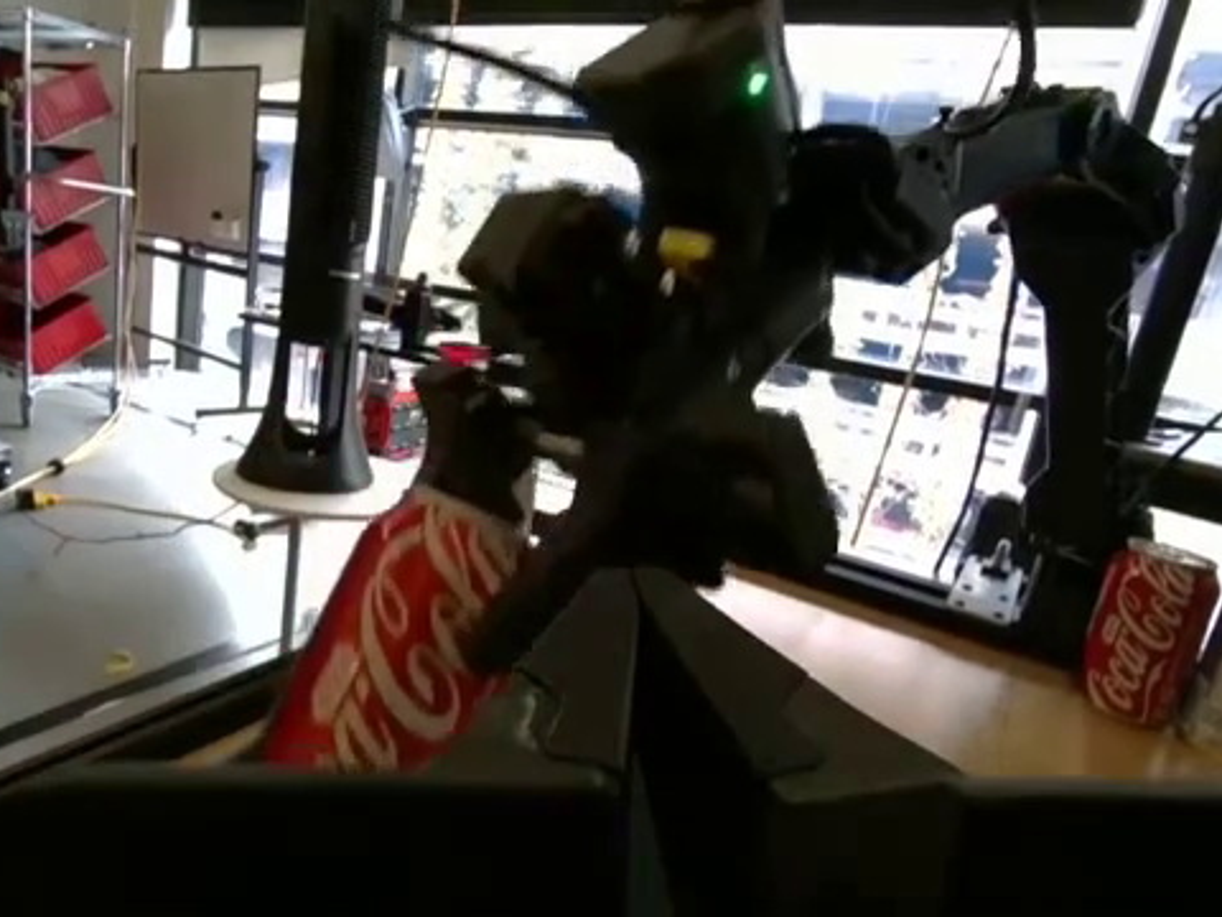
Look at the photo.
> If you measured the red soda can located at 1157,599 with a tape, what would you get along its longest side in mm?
125 millimetres.
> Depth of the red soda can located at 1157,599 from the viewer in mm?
557 millimetres.
